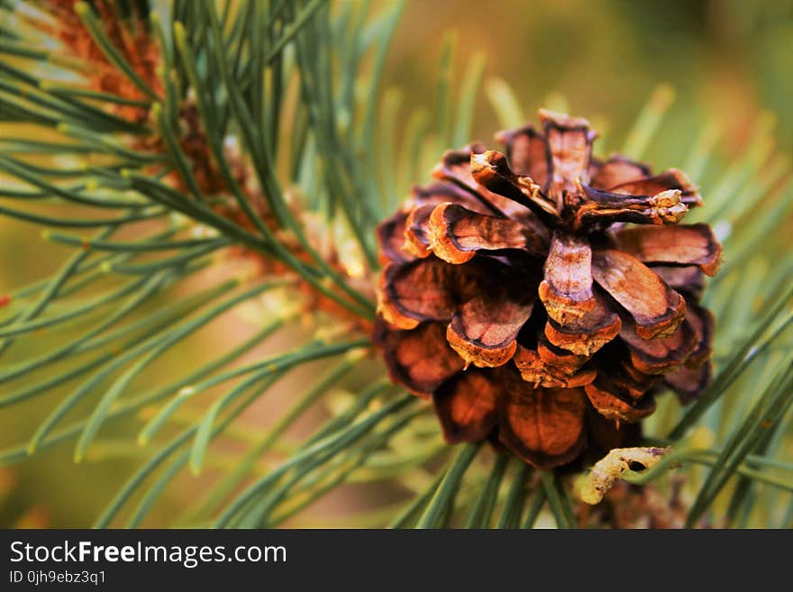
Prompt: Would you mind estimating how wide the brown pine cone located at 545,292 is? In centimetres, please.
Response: 4.3 cm

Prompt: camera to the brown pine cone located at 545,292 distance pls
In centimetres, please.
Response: 14.2 cm

